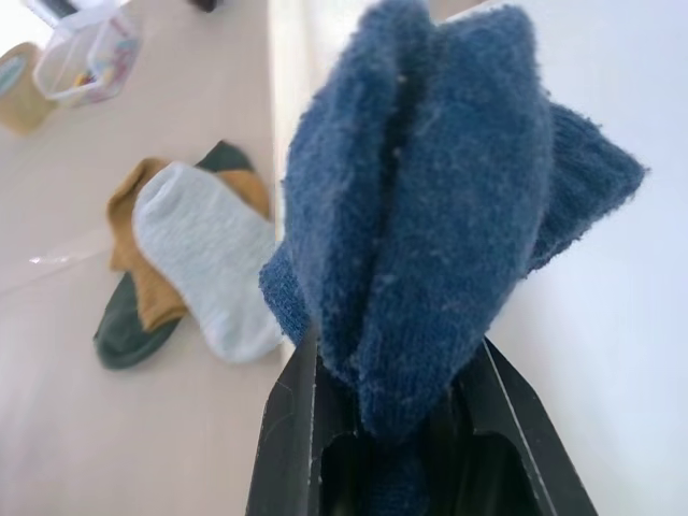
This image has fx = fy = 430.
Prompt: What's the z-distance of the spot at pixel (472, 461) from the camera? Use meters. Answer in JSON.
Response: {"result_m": 0.060}

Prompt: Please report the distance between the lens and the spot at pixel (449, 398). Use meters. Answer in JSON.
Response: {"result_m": 0.063}

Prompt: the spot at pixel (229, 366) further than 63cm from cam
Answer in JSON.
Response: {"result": false}

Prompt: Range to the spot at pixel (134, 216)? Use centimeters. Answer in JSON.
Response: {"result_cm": 32.5}

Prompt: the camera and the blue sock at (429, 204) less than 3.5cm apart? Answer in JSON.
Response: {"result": false}

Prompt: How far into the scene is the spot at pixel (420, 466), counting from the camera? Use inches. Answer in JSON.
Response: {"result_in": 2.5}

